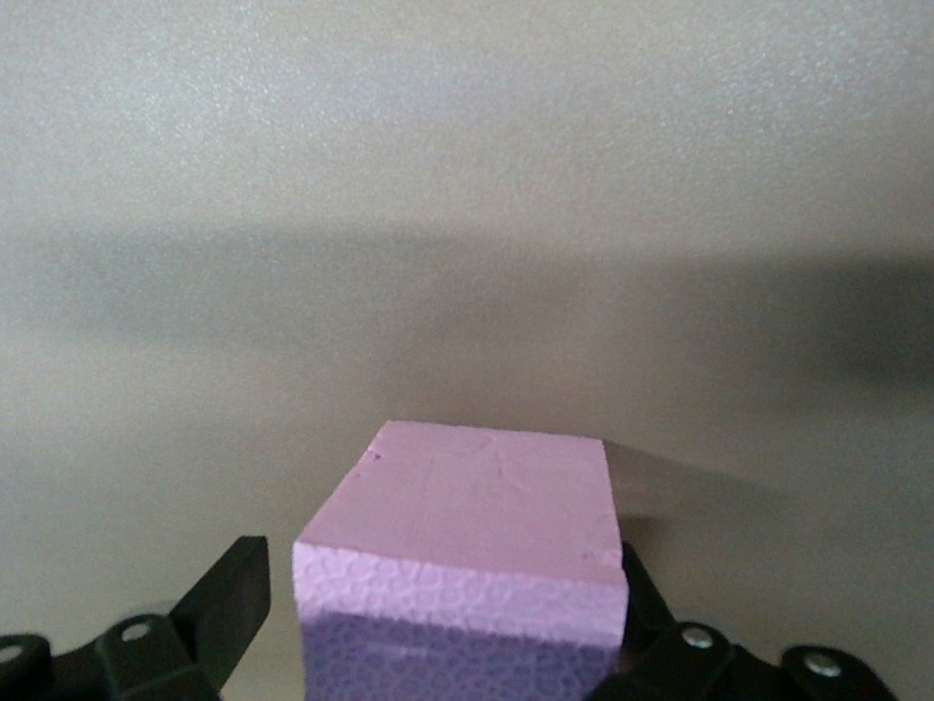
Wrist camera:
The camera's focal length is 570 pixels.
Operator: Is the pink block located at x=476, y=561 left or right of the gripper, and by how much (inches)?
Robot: Probably 0.4 inches right.
